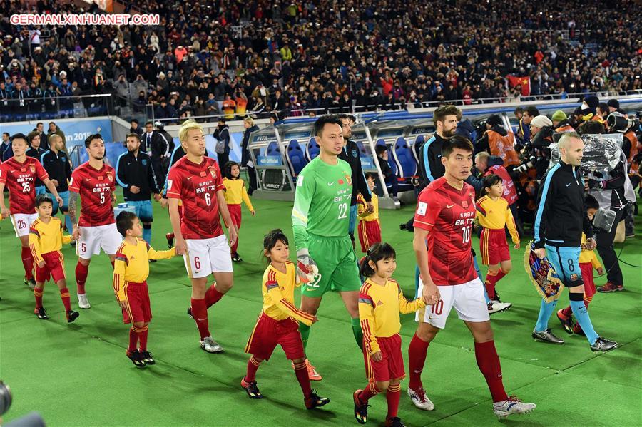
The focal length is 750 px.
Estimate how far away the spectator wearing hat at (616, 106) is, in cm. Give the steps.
Edges: (612, 98), (621, 114)
Real size ≈ 30.5 cm
Apparent size = sqrt((621 - 612)^2 + (114 - 98)^2) = 18 px
Depth = focal length * real size / apparent size = 750 * 30.5 / 18 = 1270.8 cm
